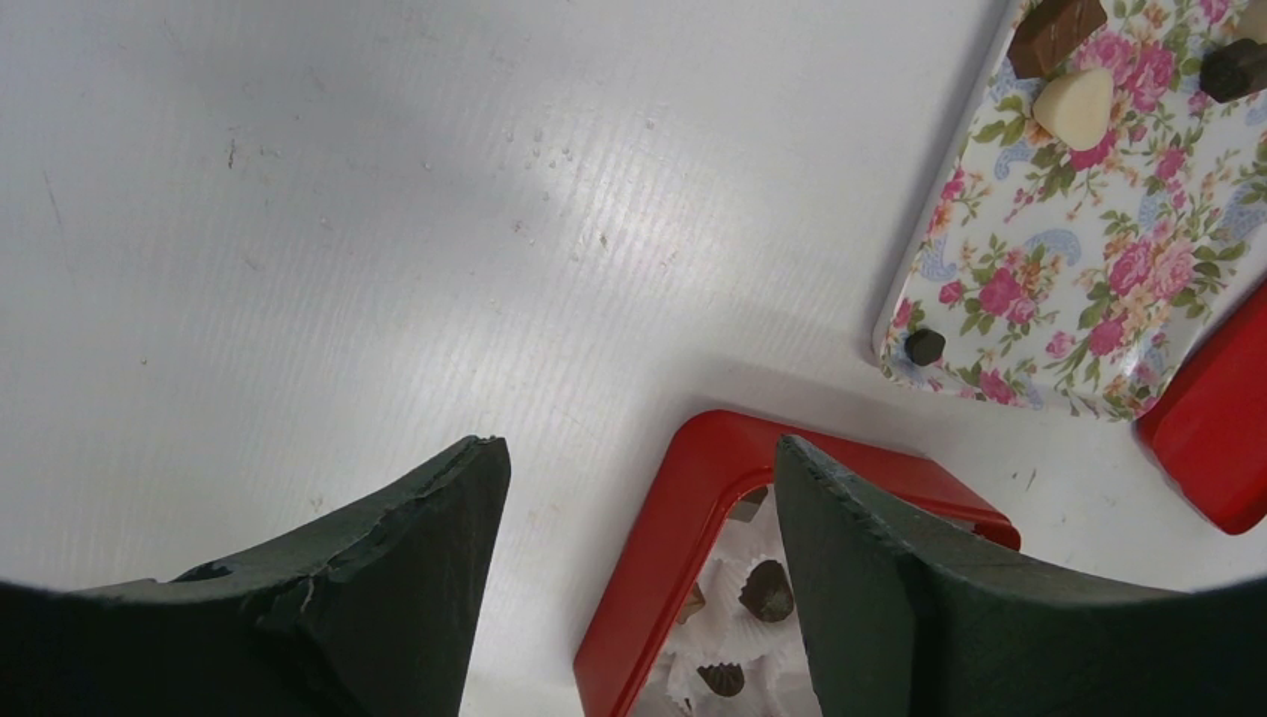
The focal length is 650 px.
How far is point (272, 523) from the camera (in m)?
0.276
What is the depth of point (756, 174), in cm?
27.2
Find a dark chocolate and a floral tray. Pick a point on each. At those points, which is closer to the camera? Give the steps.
Dark chocolate: at (1233, 67), depth ≈ 30.0 cm
Floral tray: at (1070, 280), depth ≈ 34.0 cm
Comparison: 30.0 < 34.0
Answer: dark chocolate
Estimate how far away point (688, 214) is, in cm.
27.1
